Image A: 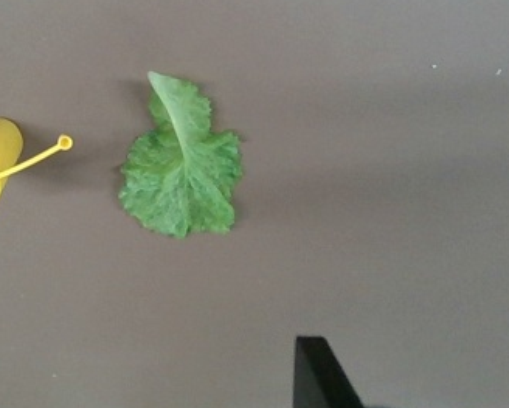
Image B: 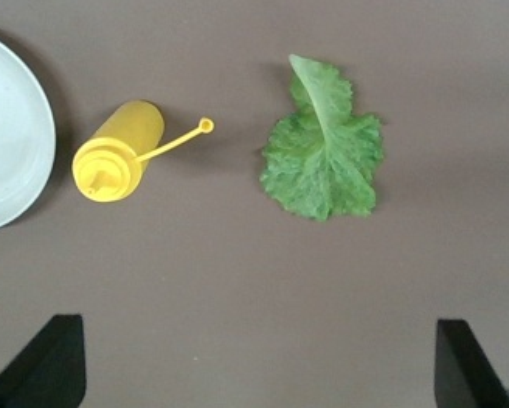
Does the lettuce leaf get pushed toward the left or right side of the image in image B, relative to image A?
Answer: right
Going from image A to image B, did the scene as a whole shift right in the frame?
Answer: yes
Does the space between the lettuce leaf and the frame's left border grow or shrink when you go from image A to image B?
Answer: grow
